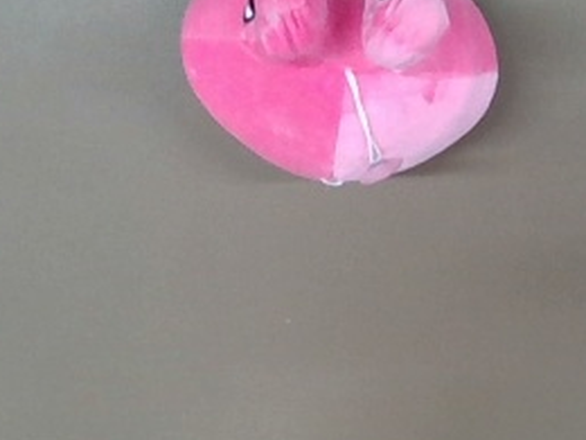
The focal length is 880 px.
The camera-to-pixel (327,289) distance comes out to 25.3 in.
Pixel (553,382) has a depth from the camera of 25.0 in.
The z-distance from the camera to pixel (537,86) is 23.2 in.
